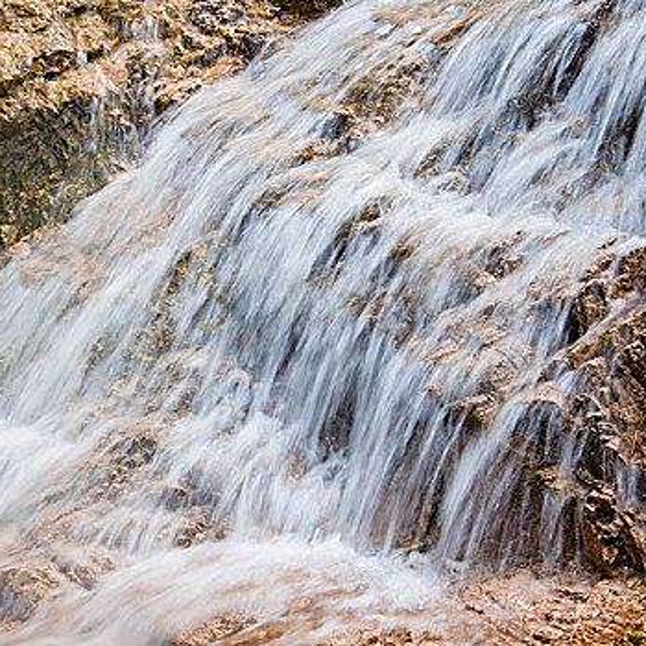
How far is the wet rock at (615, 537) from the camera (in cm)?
276.6
